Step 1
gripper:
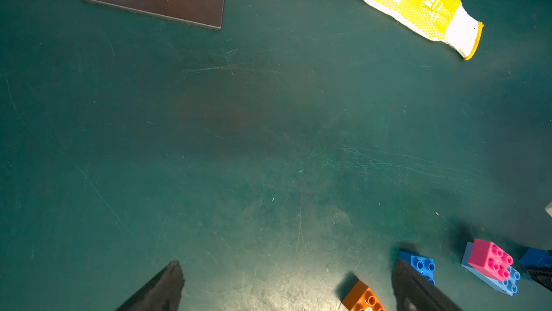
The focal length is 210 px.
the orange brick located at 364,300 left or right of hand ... right
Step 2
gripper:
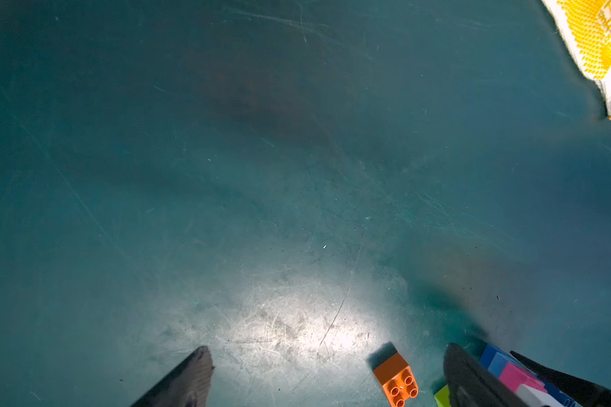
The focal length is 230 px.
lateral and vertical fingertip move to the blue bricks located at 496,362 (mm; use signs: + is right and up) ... (+188, -169)
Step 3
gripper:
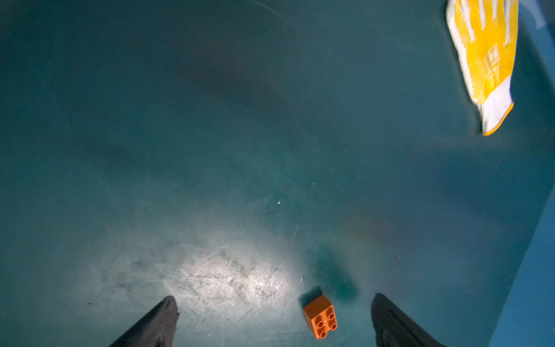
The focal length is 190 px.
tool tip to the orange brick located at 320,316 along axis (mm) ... 76
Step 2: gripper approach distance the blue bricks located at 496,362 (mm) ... 96
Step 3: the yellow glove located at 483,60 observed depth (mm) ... 266
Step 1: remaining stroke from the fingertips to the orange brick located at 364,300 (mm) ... 61
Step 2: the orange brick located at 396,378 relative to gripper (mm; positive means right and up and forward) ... (+64, -141, +66)
